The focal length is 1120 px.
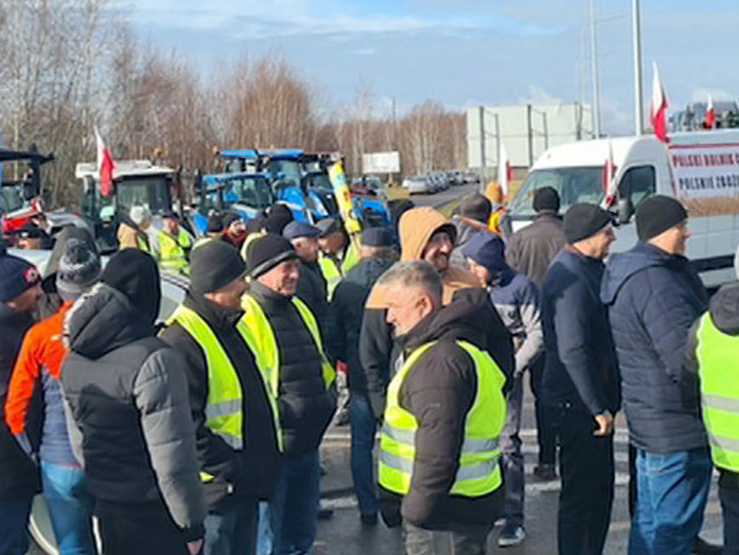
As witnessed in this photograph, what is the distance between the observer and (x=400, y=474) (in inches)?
166

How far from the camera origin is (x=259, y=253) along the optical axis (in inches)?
199

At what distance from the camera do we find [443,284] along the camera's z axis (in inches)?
196

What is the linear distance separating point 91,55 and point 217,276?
4310 centimetres

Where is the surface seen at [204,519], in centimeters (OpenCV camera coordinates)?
(-58, 86, 406)

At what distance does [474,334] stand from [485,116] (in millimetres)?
30771

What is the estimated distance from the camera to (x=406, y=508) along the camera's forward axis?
410cm

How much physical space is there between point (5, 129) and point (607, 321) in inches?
1571

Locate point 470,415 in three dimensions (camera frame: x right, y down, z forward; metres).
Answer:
(0.37, 0.50, 4.07)

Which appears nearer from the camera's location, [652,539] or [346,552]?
[652,539]

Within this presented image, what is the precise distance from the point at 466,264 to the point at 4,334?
120 inches

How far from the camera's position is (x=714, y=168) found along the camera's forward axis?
1571 centimetres

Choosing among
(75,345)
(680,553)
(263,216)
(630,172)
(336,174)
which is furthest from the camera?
(336,174)

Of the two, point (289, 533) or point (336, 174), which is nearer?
point (289, 533)

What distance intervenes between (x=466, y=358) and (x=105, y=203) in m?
19.9

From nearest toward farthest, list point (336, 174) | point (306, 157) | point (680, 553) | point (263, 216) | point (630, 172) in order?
1. point (680, 553)
2. point (263, 216)
3. point (630, 172)
4. point (336, 174)
5. point (306, 157)

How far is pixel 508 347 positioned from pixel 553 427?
1985mm

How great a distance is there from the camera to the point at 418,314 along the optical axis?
13.8 feet

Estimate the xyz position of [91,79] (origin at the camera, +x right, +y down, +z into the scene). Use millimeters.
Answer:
(-11134, -7928, 45433)

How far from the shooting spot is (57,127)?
43.9 metres

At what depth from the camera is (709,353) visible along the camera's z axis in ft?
14.1

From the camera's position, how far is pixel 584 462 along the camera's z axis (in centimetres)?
563

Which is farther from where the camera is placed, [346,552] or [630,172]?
[630,172]
